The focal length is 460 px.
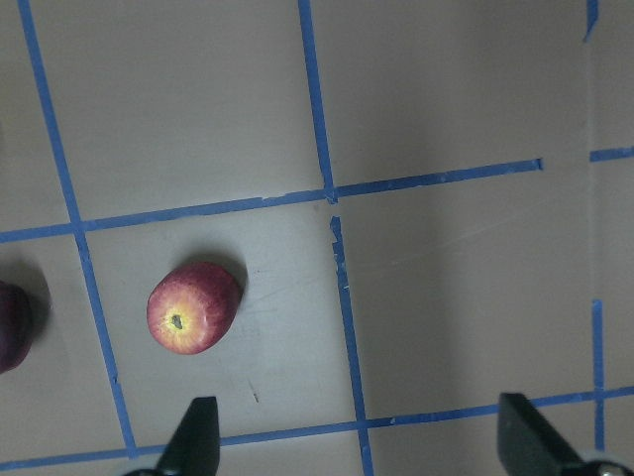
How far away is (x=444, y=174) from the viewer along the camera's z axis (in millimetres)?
417

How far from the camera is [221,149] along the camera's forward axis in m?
0.414

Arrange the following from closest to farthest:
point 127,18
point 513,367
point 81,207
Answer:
point 127,18, point 81,207, point 513,367

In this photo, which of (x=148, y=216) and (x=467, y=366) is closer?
(x=148, y=216)

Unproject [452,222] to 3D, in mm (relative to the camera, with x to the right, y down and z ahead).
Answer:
(123, -16, 426)

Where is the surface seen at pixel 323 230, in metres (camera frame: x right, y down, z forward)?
(0.004, -0.009, 0.429)

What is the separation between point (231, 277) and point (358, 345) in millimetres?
141

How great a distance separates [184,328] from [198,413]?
0.853 ft

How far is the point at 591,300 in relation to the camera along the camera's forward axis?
441mm

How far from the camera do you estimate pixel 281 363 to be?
45.6 centimetres

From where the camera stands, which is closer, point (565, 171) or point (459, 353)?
point (565, 171)

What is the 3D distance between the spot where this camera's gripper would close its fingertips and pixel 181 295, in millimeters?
250

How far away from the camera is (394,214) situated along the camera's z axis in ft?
1.395

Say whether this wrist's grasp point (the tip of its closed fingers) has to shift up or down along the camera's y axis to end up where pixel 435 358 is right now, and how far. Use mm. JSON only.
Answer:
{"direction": "down", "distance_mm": 60}

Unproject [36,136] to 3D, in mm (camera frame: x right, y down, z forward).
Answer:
(-255, -93, 412)

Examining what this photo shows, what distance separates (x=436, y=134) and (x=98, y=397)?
418 mm

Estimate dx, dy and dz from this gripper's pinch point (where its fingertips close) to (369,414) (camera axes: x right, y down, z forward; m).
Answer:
(0.038, 0.120, 0.307)

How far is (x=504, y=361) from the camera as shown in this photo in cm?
45.5

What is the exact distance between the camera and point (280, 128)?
1.344 ft

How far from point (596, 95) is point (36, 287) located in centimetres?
54.6

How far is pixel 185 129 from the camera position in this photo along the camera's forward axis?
0.411 meters

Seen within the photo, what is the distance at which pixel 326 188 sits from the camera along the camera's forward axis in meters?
0.421

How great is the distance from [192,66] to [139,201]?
13.1 centimetres

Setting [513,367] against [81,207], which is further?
[513,367]

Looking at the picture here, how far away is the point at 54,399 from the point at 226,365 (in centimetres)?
18.0

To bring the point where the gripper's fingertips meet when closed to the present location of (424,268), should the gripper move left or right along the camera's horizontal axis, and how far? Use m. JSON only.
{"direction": "right", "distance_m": 0.087}

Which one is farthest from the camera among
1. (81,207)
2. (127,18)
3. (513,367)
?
(513,367)
